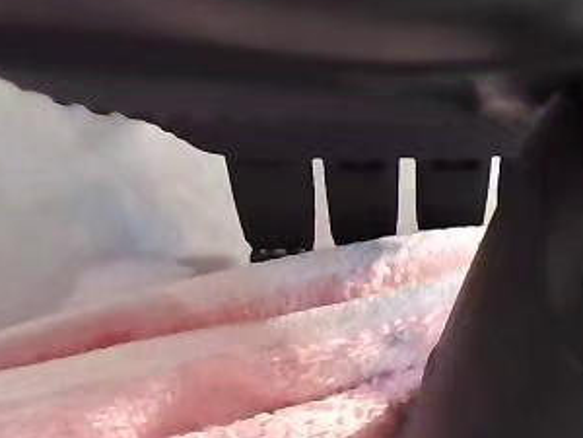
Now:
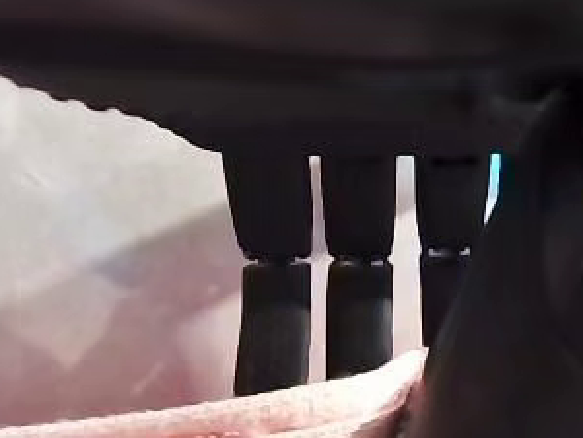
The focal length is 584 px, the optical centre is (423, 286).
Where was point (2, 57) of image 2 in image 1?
on the gripper
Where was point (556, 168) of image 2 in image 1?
on the gripper
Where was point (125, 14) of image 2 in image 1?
on the gripper
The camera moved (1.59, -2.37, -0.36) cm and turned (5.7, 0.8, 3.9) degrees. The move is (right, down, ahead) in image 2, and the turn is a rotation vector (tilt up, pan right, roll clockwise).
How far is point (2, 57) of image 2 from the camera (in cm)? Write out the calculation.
Same point in image 1: it moves with the camera, so can't triangulate
Estimated depth ≈ 5.0 cm
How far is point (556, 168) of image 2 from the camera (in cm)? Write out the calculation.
Same point in image 1: it moves with the camera, so can't triangulate
Estimated depth ≈ 12.9 cm
